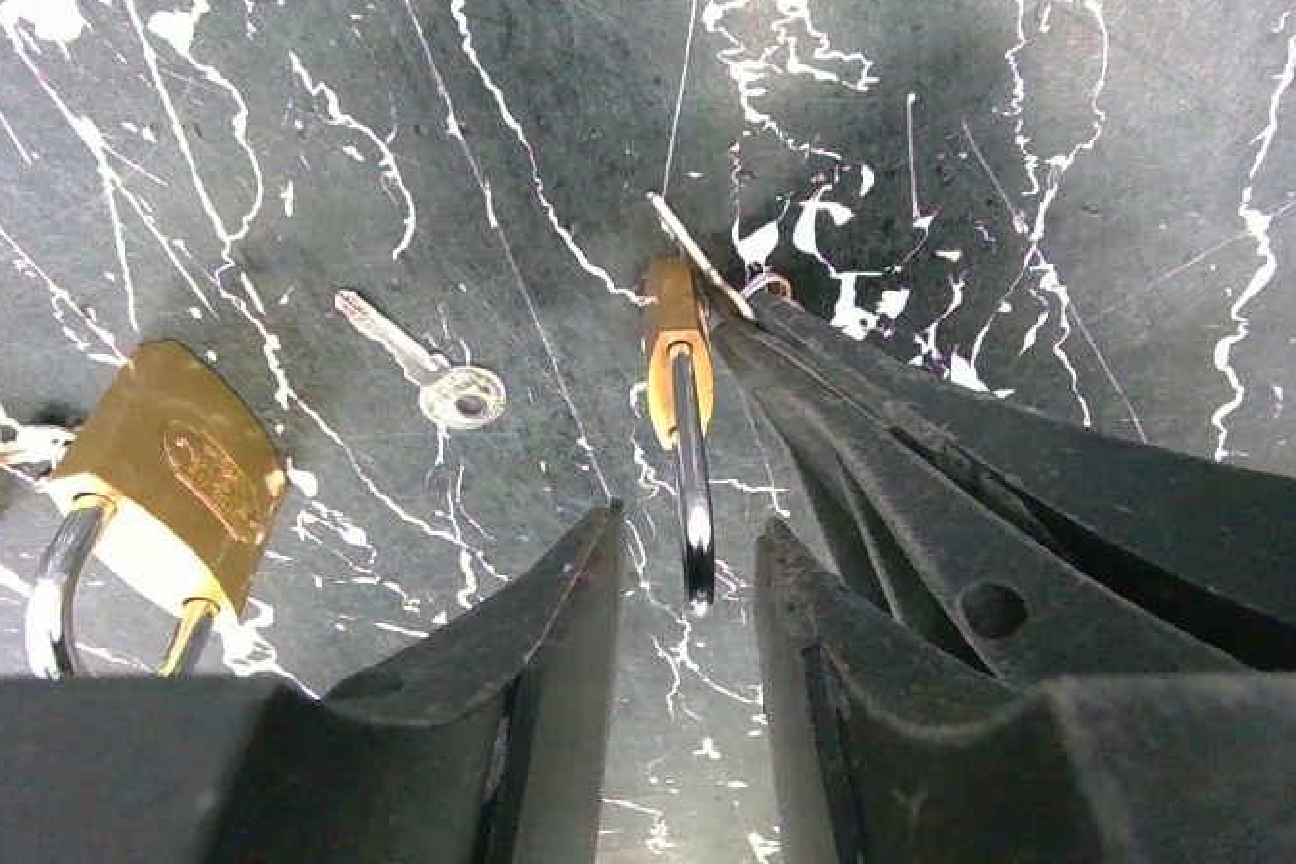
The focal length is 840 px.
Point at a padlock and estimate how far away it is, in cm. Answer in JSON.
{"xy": [164, 483], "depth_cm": 15.7}
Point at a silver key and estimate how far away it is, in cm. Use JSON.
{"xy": [459, 391], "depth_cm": 18.6}
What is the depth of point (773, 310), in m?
0.161
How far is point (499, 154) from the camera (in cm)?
15.2
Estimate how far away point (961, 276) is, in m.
0.178
